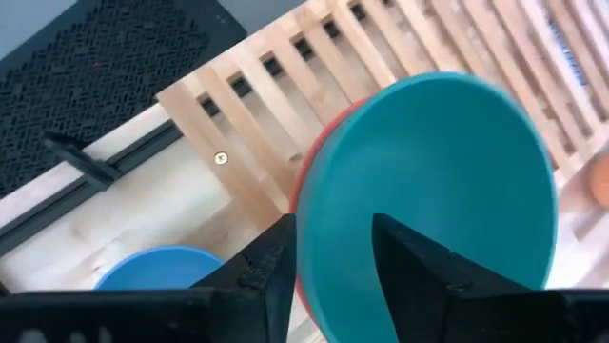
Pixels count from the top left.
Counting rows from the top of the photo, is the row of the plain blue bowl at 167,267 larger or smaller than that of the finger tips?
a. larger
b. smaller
a
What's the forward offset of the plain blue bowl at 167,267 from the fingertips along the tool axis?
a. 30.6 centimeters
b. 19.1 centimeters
b
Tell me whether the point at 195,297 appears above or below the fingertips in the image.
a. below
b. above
a
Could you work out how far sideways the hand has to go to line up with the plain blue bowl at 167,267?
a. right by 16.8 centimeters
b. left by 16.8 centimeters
b
